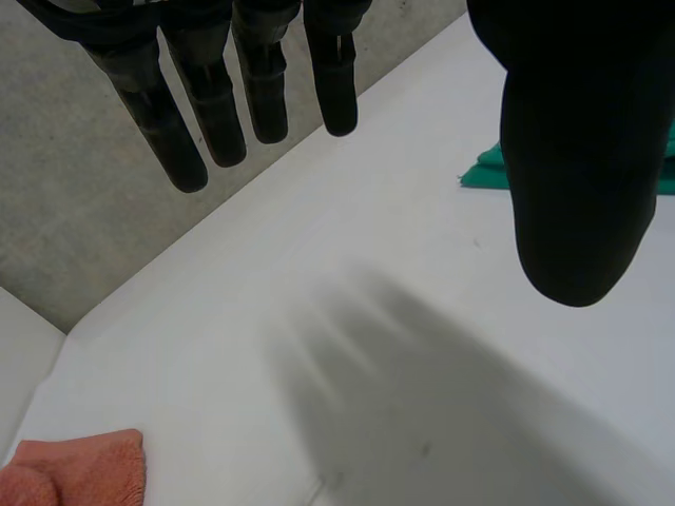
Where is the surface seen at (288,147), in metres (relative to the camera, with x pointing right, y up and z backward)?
(-0.085, 0.187, -0.704)

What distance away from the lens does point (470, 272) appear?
270 millimetres

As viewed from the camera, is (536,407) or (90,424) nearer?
(536,407)

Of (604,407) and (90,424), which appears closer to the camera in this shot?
(604,407)

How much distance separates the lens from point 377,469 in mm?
208

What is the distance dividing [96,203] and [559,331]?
637 mm

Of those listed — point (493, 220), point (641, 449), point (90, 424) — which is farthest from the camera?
point (90, 424)

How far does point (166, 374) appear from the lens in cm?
37.2

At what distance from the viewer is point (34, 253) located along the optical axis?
604 mm

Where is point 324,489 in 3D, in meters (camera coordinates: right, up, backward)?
(-0.007, -0.122, -0.215)

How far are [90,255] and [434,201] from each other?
21.62 inches

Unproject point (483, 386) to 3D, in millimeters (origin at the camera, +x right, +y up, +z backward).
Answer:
(75, -67, -213)

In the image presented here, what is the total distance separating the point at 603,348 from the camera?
0.200 metres

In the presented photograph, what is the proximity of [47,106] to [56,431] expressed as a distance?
42.7 cm

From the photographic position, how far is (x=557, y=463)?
6.90 inches

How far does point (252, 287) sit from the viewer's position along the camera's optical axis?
0.404 meters

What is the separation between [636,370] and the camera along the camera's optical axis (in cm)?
18.7

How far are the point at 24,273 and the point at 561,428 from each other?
0.707 meters

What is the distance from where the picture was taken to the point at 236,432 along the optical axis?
0.889 feet

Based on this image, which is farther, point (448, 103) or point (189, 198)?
point (189, 198)

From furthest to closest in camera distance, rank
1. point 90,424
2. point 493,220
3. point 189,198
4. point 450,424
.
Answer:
point 189,198
point 90,424
point 493,220
point 450,424

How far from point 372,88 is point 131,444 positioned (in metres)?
0.624

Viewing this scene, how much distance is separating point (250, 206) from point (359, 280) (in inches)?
12.64
